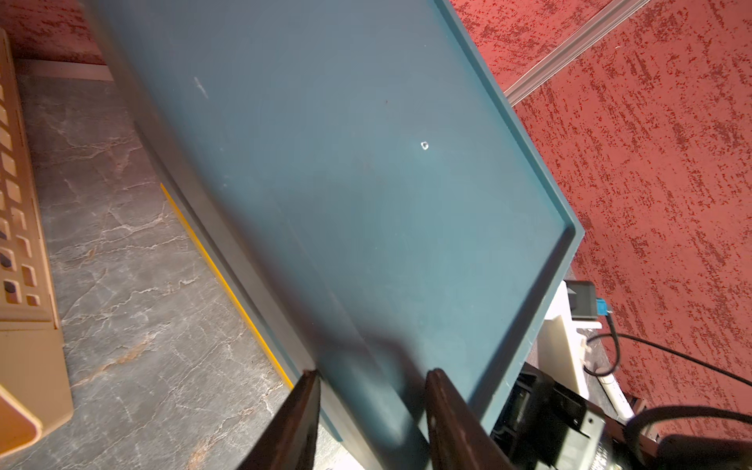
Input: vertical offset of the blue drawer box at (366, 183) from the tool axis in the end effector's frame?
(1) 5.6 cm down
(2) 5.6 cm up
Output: 2
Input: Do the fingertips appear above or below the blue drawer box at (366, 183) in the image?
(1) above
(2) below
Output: 2
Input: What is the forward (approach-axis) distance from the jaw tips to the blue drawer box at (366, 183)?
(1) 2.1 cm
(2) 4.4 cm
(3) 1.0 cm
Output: 2
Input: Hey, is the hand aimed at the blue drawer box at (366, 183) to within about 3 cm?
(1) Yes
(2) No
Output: 2
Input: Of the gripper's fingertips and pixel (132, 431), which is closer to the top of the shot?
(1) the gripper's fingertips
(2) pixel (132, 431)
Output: 1
